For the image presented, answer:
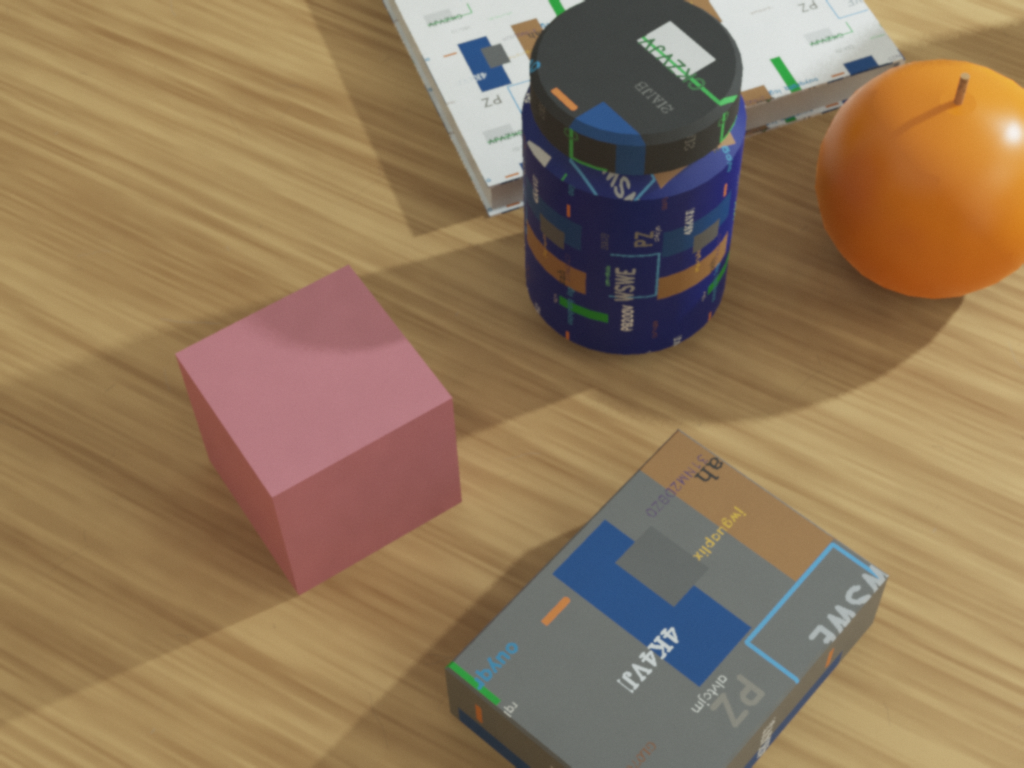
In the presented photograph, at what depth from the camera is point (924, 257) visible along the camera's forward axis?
47.4cm

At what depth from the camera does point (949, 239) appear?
469mm

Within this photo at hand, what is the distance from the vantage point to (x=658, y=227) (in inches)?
17.69

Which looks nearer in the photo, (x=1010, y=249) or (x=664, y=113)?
(x=664, y=113)

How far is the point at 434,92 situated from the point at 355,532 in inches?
6.86

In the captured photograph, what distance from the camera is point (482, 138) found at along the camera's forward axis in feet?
1.749

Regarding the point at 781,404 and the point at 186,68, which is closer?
the point at 781,404

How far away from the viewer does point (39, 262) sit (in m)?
0.529

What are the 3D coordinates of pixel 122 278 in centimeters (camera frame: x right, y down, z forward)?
(-12.0, -3.2, 52.4)

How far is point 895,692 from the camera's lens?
1.449 ft

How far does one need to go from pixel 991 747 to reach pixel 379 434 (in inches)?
6.85

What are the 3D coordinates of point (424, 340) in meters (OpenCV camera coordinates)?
(-0.026, -0.013, 0.508)

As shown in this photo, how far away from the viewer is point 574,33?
0.446 m

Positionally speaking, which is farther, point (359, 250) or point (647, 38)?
point (359, 250)

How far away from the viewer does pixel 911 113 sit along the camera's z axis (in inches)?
18.54

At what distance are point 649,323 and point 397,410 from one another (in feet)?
0.293

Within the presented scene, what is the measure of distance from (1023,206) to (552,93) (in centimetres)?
13.7

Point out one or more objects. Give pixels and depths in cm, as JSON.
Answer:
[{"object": "box", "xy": [667, 627], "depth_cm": 42.2}, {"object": "block", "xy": [324, 426], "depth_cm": 42.9}]
